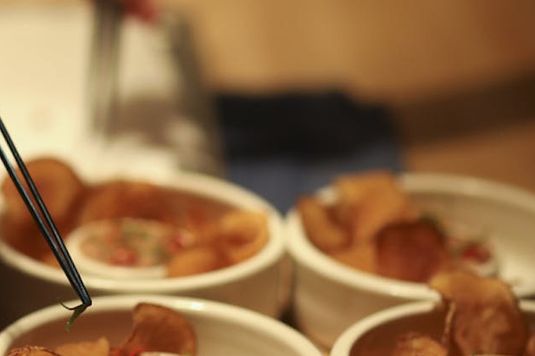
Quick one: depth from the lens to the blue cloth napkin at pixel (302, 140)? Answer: 117.6 centimetres
